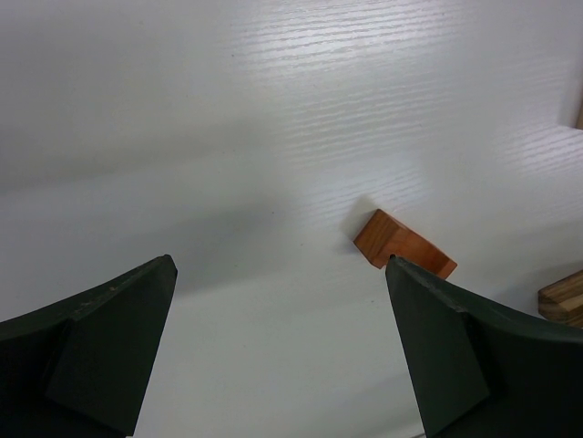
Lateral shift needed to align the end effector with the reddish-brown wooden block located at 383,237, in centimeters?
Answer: 6.2 cm right
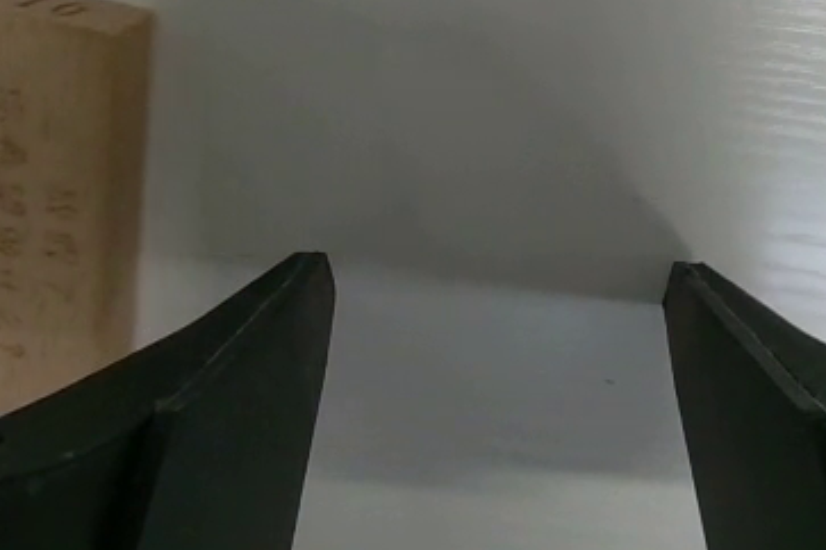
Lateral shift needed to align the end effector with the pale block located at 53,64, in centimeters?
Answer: 6.5 cm left
